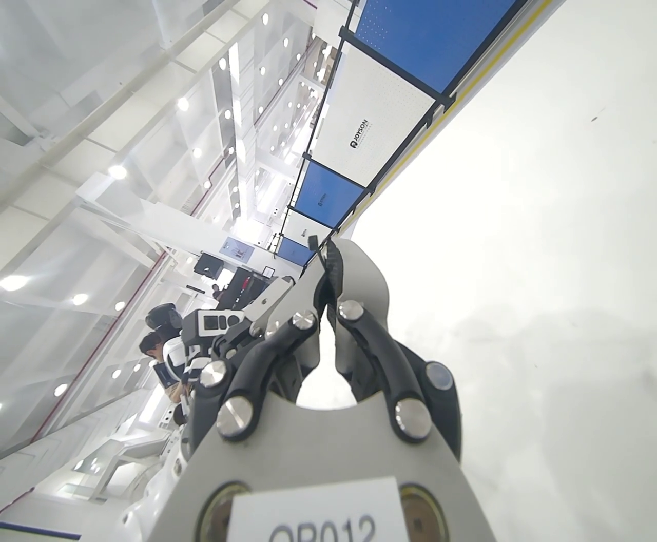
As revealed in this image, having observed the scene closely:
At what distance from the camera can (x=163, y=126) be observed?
17.437 feet

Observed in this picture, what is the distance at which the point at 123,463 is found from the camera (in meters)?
5.397

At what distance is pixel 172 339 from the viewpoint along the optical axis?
145.9 centimetres

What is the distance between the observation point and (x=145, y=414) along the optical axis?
6078mm

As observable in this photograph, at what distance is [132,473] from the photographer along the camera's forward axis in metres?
5.375

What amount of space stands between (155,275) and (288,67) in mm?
7638

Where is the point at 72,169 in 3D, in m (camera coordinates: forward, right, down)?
(4.235, -4.870, -1.665)

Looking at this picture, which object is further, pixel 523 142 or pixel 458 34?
pixel 458 34

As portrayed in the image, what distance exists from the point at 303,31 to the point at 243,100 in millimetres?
3312

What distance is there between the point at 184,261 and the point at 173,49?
500.4 cm

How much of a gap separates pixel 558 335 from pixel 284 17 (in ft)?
33.001

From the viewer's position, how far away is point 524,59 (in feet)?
0.924

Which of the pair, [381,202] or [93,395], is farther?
[93,395]

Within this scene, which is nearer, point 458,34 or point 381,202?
point 381,202

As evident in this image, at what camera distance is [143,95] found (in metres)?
4.767

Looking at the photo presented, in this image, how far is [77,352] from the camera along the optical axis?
5.477 m

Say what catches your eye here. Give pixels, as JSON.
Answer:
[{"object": "black zip tie", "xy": [313, 242]}]

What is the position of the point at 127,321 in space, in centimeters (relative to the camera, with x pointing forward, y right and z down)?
(597.0, -538.2, 164.5)
